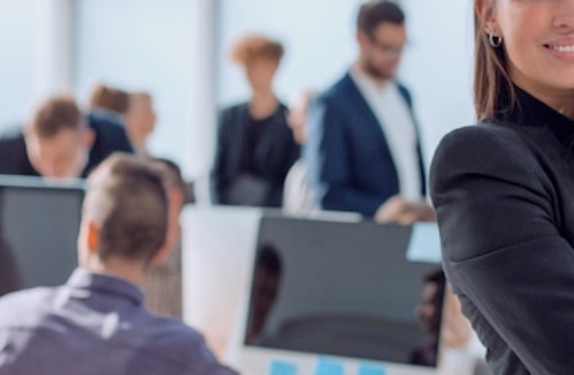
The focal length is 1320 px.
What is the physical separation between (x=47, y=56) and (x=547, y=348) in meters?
7.14

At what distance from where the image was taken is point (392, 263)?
282 centimetres

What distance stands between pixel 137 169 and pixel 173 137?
16.3ft

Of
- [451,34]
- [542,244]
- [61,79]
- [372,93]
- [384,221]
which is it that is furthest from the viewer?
[61,79]

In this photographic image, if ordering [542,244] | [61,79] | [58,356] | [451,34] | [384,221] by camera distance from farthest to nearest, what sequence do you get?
1. [61,79]
2. [451,34]
3. [384,221]
4. [58,356]
5. [542,244]

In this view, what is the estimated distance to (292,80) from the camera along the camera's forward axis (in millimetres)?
6612

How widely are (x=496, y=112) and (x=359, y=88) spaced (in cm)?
268

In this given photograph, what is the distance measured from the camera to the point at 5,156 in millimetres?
4959

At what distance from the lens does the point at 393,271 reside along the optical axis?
281 cm

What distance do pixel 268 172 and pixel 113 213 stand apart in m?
2.92

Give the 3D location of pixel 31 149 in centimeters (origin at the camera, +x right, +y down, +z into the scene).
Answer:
(-89, -13, 469)

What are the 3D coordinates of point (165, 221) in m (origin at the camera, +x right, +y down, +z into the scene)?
(-0.23, 0.07, 2.52)

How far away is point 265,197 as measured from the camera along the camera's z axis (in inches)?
214

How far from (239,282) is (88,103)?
272 centimetres

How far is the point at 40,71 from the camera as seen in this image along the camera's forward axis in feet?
26.8

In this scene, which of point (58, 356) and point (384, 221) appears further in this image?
point (384, 221)

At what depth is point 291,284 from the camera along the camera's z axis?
9.63 ft

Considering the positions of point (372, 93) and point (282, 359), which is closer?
point (282, 359)

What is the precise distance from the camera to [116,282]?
2.39 m

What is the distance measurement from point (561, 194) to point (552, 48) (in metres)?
0.16

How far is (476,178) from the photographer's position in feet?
4.32

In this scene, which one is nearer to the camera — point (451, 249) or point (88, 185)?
point (451, 249)

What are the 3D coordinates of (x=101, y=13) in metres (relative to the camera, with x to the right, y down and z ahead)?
(-1.10, -1.04, 7.91)
